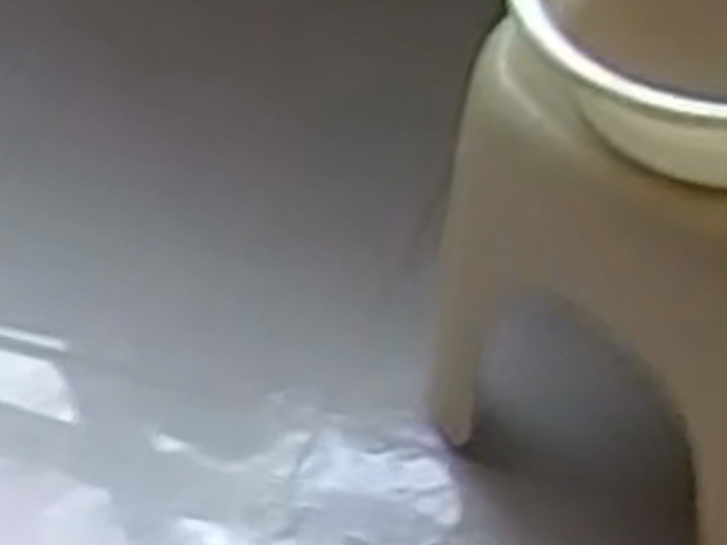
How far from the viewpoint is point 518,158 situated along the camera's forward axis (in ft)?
3.34

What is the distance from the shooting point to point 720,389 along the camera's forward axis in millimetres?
947

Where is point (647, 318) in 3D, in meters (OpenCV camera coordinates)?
(0.152, 0.024, 0.965)

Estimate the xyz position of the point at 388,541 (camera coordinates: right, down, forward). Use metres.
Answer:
(0.016, 0.174, 1.178)

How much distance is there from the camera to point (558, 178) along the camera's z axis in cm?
99.4

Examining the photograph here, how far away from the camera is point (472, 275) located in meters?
1.12

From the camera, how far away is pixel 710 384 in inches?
37.33

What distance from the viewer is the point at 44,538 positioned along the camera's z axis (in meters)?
1.12

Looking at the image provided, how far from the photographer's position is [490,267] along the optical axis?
3.620 feet

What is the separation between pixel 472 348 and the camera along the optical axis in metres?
1.14

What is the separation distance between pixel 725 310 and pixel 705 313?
0.046ft

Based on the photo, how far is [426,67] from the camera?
1.46 metres

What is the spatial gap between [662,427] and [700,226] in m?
0.13

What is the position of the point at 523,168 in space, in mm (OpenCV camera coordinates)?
(91, -59, 1023)

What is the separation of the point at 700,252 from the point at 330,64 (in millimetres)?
662
